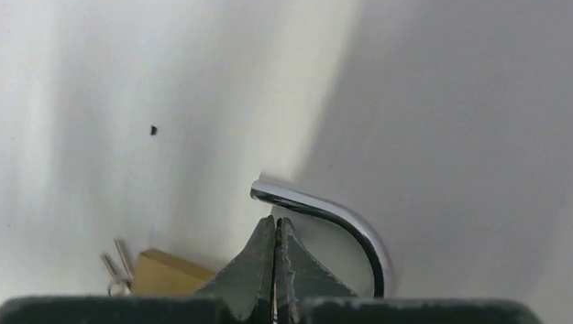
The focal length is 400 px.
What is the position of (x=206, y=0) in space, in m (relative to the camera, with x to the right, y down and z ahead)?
(-0.033, -0.066, 0.165)

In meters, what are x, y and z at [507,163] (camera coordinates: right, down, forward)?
(0.065, 0.000, 0.117)

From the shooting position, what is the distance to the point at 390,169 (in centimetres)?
13.4

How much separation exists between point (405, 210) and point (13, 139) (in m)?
0.242

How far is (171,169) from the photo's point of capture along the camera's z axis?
0.182m

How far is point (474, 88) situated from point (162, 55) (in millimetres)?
129

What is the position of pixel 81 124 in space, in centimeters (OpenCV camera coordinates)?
(-11.0, -2.0, 21.1)

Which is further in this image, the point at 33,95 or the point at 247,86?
the point at 33,95

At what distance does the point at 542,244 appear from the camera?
0.374 ft

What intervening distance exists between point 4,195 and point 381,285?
252mm

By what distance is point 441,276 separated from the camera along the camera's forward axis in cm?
12.8

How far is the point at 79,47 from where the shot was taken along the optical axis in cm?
20.7

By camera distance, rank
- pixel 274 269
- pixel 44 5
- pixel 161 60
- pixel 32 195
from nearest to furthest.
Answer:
1. pixel 274 269
2. pixel 161 60
3. pixel 44 5
4. pixel 32 195

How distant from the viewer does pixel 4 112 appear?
0.812ft

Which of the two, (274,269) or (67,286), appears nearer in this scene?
(274,269)

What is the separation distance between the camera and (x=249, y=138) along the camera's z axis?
0.525 feet

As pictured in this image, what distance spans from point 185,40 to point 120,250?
111mm

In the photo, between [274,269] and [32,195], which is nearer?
[274,269]

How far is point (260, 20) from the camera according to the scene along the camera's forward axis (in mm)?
154

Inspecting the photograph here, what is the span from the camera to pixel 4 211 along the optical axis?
0.258m

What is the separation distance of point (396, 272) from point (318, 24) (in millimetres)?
91

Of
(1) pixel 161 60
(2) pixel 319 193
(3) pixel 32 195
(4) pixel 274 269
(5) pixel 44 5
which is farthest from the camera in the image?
(3) pixel 32 195

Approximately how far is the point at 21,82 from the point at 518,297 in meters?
0.272
